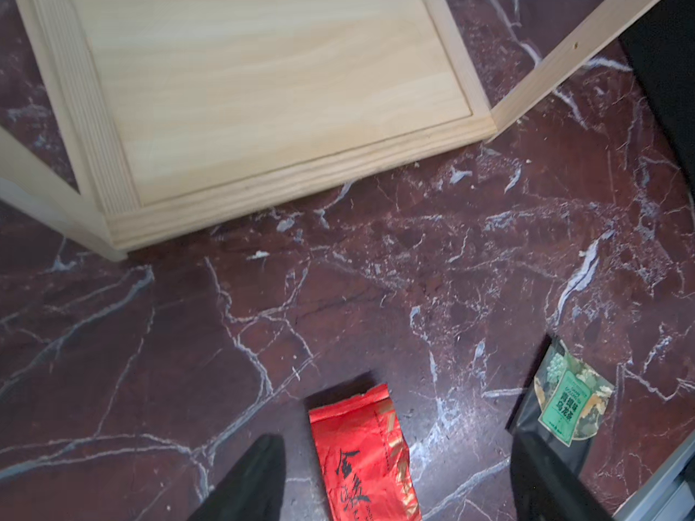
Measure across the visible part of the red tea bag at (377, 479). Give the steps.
Real span ≈ 5.5 cm
Opposite edges: (327, 491), (409, 472)
Apparent span = √((409 − 327)² + (491 − 472)²) = 84 px
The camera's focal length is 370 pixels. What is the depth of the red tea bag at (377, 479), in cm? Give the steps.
Distance = focal length × real span ÷ apparent span = 370 × 5.5 ÷ 84 = 24.2 cm
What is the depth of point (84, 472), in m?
0.198
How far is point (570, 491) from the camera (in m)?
0.071
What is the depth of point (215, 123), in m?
0.242
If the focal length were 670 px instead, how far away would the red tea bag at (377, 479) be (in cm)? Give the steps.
Distance = focal length × real span ÷ apparent span = 670 × 5.5 ÷ 84 = 43.9 cm
